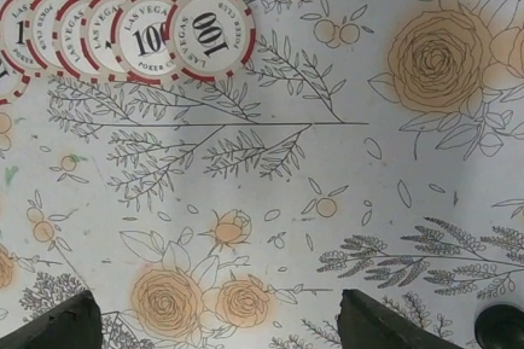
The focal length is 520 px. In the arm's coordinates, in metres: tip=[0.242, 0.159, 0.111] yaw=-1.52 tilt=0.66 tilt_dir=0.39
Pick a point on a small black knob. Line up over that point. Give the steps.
Small black knob: at (504, 327)
Going straight down, the gripper lands at: (279, 219)
Gap right in the image ≈ 0.102 m
Gap up in the image ≈ -0.041 m
Image right, in the arm's axes = (cos(yaw), sin(yaw)) = (cos(-1.52), sin(-1.52)) = (0.051, -0.999)
Image up, in the arm's axes = (-sin(yaw), cos(yaw)) = (0.999, 0.051)
Move = gap right × image right + gap up × image up = 0.102 × (0.051, -0.999) + (-0.041) × (0.999, 0.051) = (-0.036, -0.104) m
Target = tip + move = (0.242, 0.159) + (-0.036, -0.104) = (0.206, 0.055) m
Distance to move = √((-0.036)² + (-0.104)²) = 0.110 m
Already lined up (within 0.02 m)? 0.110 ≥ 0.02, so no
